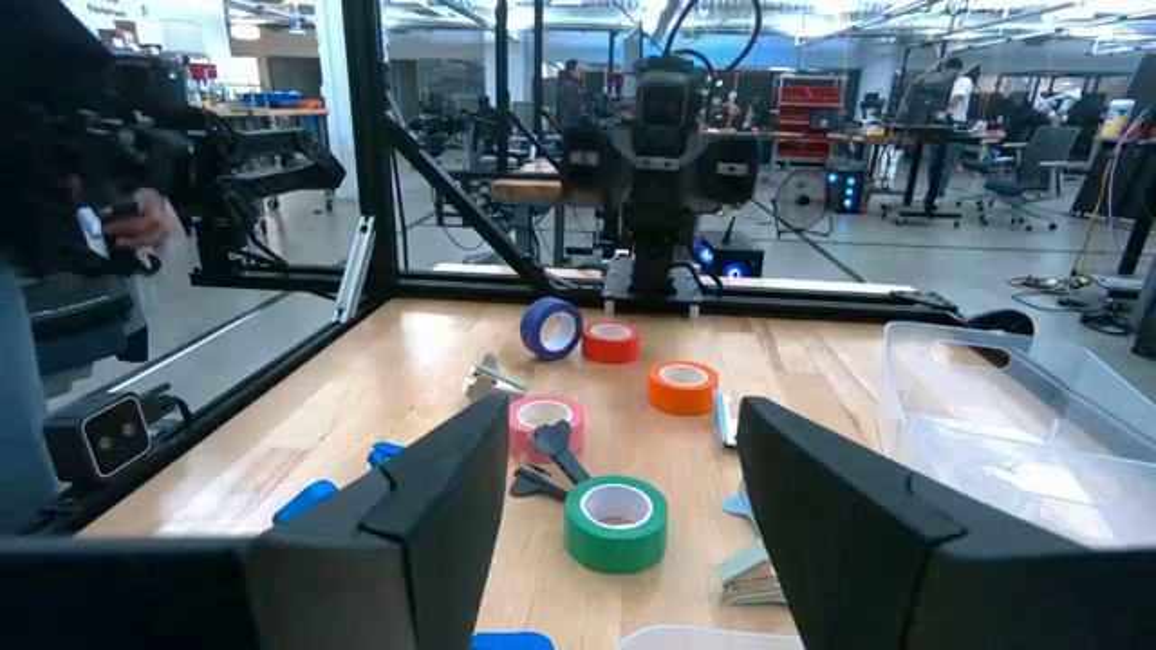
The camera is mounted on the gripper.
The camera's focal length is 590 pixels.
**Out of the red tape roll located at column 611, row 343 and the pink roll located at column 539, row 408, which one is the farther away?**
The red tape roll is further away.

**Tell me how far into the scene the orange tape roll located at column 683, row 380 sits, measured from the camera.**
Somewhere near 52.0 cm.

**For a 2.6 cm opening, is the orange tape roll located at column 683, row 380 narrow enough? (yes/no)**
no

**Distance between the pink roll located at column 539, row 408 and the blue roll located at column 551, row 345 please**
Approximately 14.6 cm.

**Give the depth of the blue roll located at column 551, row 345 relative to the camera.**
Roughly 60.1 cm from the viewpoint.

